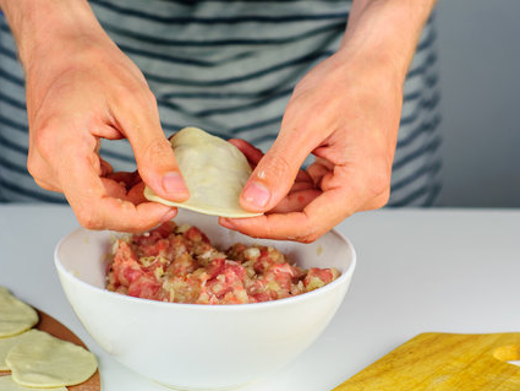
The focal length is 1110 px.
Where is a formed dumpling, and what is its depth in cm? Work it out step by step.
Location: (208, 174)
Endpoints: (179, 131), (239, 216)
Span in pixels = √((239 - 179)² + (216 - 131)²) = 104 px
True span ≈ 6.9 cm
Depth = focal length × true span / span in pixels = 1110 × 6.9 / 104 = 73.6 cm
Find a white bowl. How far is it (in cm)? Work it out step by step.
Location: (201, 326)
Endpoints: (74, 309), (330, 316)
Span in pixels = √((330 - 74)² + (316 - 309)²) = 256 px
True span ≈ 15.4 cm
Depth = focal length × true span / span in pixels = 1110 × 15.4 / 256 = 66.8 cm
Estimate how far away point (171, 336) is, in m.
0.65
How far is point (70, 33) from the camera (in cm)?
74.8
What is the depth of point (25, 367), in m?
0.71
